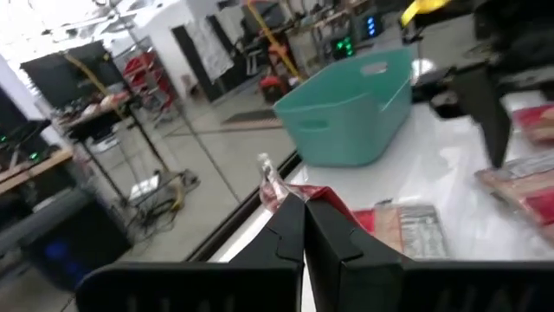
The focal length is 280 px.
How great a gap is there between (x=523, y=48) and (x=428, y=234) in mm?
183

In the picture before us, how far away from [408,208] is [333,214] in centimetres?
29.0

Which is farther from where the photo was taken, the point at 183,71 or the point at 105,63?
the point at 183,71

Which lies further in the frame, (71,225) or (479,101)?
(71,225)

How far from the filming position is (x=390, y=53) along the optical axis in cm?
54.7

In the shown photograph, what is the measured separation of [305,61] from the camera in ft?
15.060

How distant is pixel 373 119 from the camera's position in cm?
40.6

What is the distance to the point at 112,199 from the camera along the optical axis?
8.735ft

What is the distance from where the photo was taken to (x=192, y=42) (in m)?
5.381

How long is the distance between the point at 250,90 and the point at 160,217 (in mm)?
3604

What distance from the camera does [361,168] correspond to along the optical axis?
450 millimetres

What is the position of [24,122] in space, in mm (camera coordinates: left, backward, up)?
(1921, -2092, 272)

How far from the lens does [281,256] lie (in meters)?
0.060

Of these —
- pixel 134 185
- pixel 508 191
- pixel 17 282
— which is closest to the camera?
pixel 508 191

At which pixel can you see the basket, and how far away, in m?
(351, 116), 0.390 m

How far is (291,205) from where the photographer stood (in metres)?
0.091

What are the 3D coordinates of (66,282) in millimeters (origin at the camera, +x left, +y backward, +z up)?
(1403, -1826, -817)

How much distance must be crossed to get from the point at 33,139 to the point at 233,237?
2.335 m
